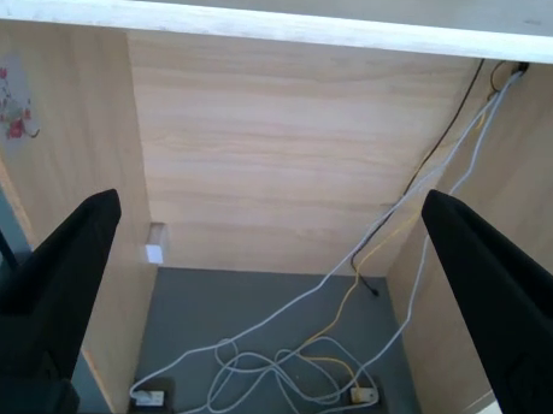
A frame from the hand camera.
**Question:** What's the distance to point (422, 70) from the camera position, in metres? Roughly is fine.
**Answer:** approx. 0.85 metres

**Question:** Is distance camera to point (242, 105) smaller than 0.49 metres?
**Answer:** no

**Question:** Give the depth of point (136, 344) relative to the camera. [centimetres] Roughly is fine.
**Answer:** approx. 102 centimetres

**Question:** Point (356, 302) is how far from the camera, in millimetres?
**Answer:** approx. 1251 millimetres

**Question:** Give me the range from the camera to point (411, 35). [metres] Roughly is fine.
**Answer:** approx. 0.28 metres

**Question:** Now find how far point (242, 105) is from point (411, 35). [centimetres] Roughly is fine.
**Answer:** approx. 63 centimetres

